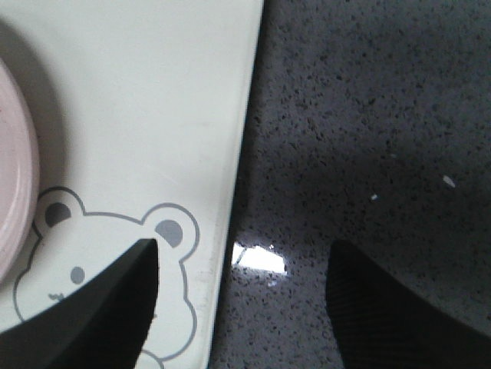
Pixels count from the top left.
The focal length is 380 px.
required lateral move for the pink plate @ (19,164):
left
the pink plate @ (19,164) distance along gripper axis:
4.5 in
